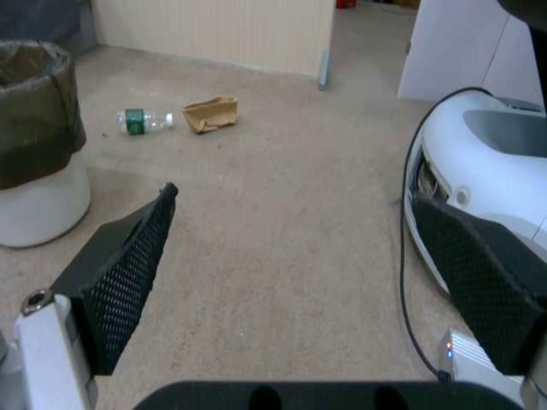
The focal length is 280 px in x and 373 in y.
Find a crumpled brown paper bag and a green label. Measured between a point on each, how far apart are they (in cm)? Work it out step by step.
Crumpled brown paper bag: pixel (211, 114), depth ≈ 97.7 cm
Green label: pixel (142, 121), depth ≈ 91.1 cm
Difference in the image plane ≈ 21.6 cm
Depth difference = 97.7 − 91.1 = 6.6 cm
Straight-line distance = √(difference in the image plane² + depth difference²) = √(21.6² + 6.6²) = 22.6 cm
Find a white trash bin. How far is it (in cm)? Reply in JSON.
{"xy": [37, 147], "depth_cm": 50.9}
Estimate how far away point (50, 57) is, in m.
0.599
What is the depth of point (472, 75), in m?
1.326
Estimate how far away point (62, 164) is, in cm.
55.7
